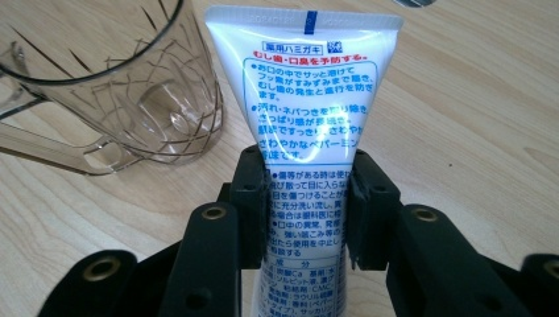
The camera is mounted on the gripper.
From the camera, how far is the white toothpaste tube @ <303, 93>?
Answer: About 3.2 inches.
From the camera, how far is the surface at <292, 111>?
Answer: About 3.2 inches.
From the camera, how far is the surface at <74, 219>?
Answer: About 7.1 inches.
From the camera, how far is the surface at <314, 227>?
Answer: About 3.4 inches.
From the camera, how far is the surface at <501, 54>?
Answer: About 8.4 inches.
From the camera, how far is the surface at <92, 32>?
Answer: About 8.8 inches.
